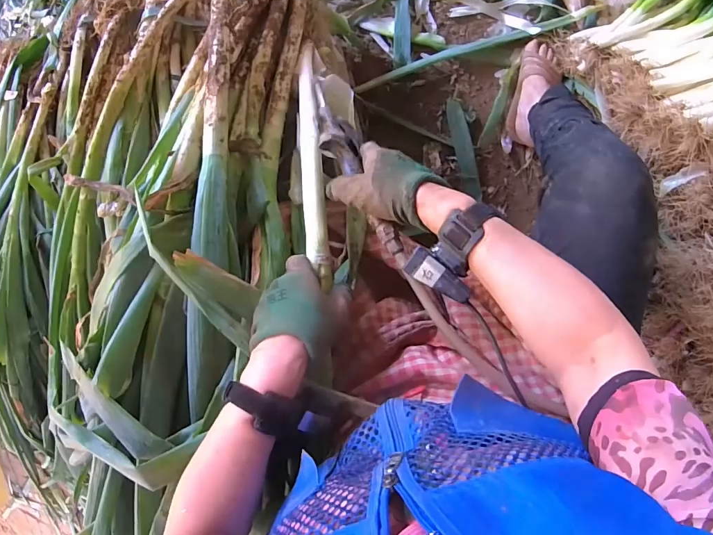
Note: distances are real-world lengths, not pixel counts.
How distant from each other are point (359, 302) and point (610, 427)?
361 millimetres

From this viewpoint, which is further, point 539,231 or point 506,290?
point 539,231

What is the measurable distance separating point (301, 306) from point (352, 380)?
13.5cm

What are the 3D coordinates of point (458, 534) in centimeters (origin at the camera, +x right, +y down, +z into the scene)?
(5.2, 12.8, 17.3)

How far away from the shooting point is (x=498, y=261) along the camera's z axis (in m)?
0.35

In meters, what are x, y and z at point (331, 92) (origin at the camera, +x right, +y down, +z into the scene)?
(-0.033, -0.254, 0.582)

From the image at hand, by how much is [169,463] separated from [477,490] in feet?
0.94

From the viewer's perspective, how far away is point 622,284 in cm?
36.2

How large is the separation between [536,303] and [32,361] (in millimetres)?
801

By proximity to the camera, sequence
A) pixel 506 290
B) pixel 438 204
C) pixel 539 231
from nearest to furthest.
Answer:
pixel 506 290 → pixel 438 204 → pixel 539 231

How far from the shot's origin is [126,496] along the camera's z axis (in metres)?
0.41

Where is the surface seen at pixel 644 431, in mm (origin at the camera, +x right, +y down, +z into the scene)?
(180, 95, 204)

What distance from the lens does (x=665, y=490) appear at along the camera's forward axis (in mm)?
161

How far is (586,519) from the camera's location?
0.539 feet

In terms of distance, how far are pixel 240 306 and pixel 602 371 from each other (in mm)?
350

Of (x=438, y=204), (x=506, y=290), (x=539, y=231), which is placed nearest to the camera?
(x=506, y=290)

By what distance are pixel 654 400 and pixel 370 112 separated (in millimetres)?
738

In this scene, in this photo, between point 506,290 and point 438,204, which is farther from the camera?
point 438,204

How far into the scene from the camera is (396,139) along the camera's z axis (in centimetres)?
82.7

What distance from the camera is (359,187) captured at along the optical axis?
1.407 ft

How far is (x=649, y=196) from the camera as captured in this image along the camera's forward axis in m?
0.35

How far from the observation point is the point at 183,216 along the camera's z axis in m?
0.47
